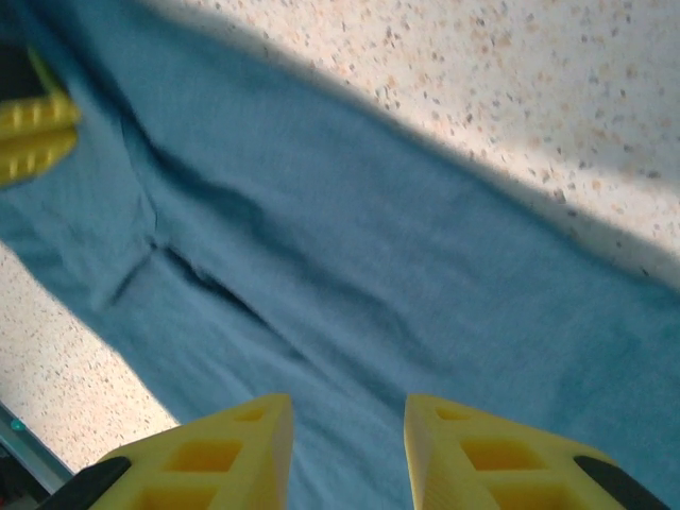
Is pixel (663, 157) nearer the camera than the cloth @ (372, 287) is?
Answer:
Yes.
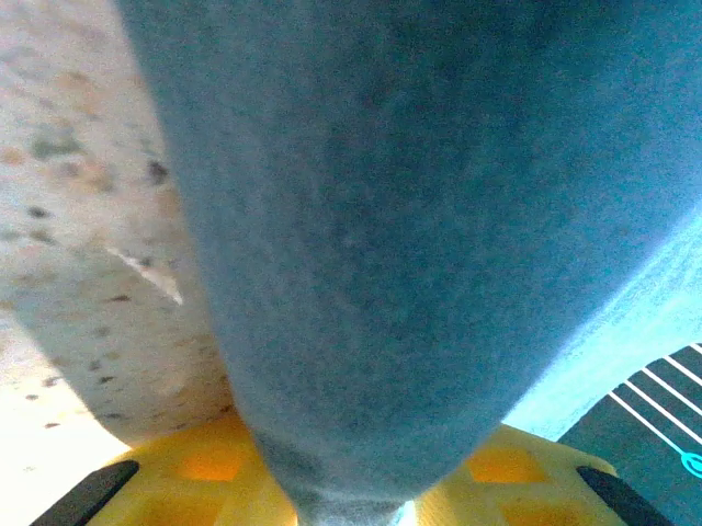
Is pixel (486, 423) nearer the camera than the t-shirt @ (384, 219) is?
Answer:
No.
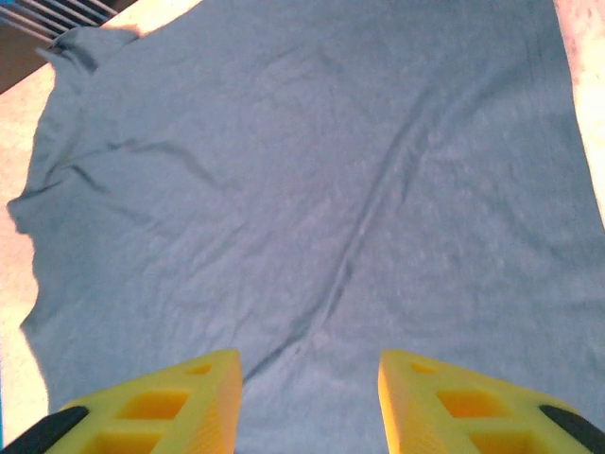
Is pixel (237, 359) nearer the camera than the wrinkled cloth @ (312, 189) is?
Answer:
Yes.
